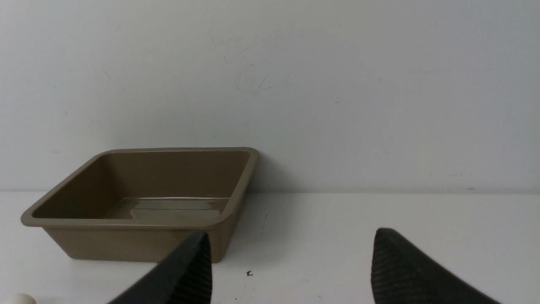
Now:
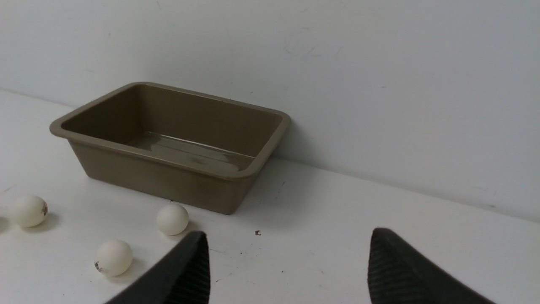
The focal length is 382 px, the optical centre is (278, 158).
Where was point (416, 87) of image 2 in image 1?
[366, 95]
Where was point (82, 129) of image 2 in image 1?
[55, 213]
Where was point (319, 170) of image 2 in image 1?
[297, 194]
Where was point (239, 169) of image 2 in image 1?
[220, 213]
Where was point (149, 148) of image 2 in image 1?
[129, 215]
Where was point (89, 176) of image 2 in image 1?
[72, 258]
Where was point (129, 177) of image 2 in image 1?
[111, 250]
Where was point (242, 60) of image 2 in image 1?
[198, 108]
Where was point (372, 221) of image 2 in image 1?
[359, 232]
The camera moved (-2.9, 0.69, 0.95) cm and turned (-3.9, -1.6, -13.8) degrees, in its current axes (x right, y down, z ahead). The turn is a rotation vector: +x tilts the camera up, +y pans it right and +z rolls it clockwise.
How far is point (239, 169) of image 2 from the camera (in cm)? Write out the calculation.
Match in image 1: (220, 213)
Lens distortion: small
With the camera's turn undone = (220, 213) rotated by (3.9, 1.6, 13.8) degrees = (223, 173)
Shift in x = 223 - 239 = -16 px
Pixels from centre = 223 - 278 = -55 px
Depth = (focal length * move right - pixels from centre * move ahead) / shift = (382 * (-2.9) - (-55) * 0.95) / (-16) = (-1107.8 - (-52.25)) / (-16) = -1055.55 / (-16) = 66.0 cm
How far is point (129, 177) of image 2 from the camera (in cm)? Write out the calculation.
Match in image 1: (111, 250)
Lens distortion: small
With the camera's turn undone = (111, 250) rotated by (3.9, 1.6, 13.8) degrees = (112, 182)
Shift in x = 112 - 129 = -17 px
Pixels from centre = 112 - 278 = -166 px
Depth = (focal length * move right - pixels from centre * move ahead) / shift = (382 * (-2.9) - (-166) * 0.95) / (-17) = (-1107.8 - (-157.7)) / (-17) = -950.1 / (-17) = 55.9 cm
